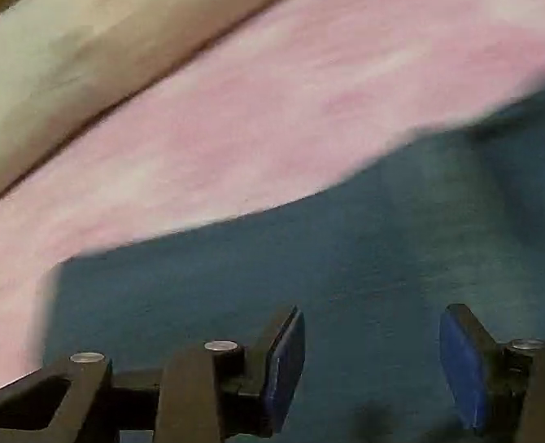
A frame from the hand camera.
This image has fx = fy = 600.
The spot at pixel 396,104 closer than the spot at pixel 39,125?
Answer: Yes.
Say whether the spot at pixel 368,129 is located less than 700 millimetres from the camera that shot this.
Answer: Yes.
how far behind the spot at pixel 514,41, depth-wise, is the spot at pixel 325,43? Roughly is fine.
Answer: Approximately 78 millimetres.
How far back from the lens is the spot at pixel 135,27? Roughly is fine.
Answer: Approximately 452 millimetres.
